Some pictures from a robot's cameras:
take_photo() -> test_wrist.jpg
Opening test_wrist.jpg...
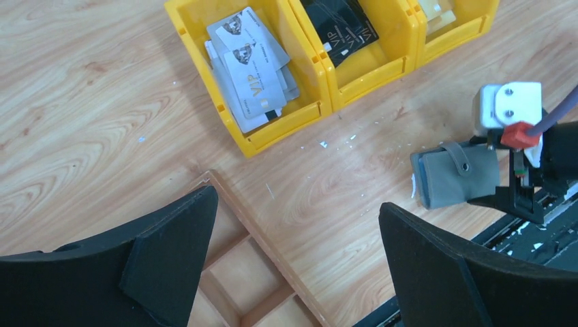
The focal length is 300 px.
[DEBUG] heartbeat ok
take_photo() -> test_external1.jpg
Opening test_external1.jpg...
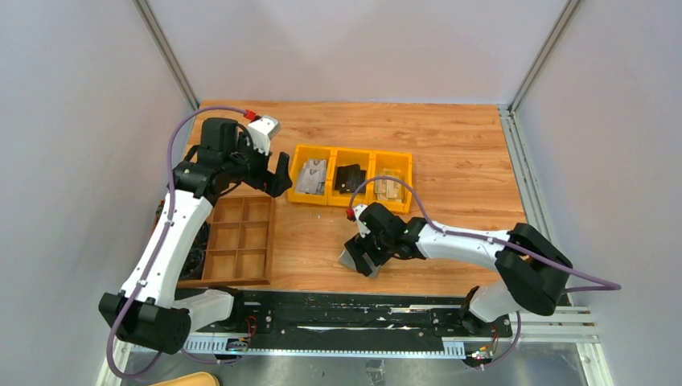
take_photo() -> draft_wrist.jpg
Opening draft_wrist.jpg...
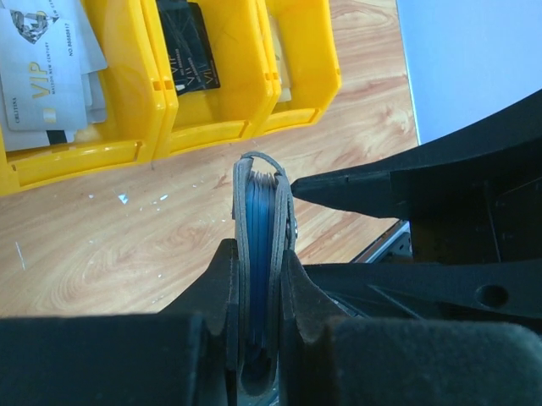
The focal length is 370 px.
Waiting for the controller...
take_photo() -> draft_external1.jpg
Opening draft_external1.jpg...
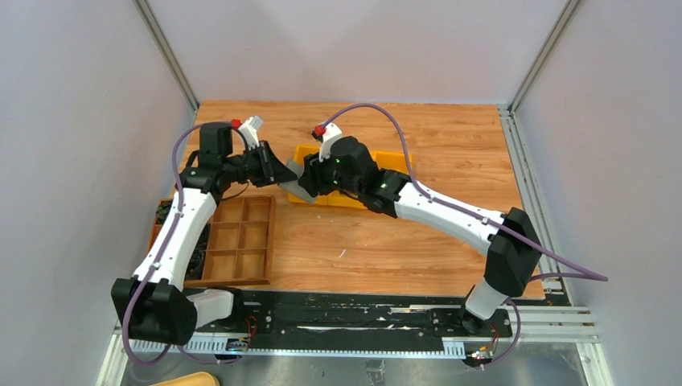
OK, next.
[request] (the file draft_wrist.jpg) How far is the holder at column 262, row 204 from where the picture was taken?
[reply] 11.3 centimetres.
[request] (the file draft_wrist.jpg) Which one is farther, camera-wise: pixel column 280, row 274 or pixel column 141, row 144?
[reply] Pixel column 141, row 144.
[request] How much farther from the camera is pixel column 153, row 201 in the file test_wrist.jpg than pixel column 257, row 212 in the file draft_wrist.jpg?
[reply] 25.5 centimetres.
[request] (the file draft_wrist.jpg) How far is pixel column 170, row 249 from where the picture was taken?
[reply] 37.3 centimetres.
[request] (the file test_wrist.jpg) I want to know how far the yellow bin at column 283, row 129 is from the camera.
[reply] 34.9 centimetres.
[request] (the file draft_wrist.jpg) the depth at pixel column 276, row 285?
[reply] 10.5 centimetres.
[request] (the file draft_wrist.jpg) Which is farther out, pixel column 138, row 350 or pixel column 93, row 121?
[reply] Pixel column 93, row 121.
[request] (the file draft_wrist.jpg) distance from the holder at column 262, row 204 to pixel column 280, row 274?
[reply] 2.2 centimetres.
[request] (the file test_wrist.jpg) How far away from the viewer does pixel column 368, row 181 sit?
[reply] 39.5 centimetres.
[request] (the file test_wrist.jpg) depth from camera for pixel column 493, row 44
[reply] 41.8 centimetres.
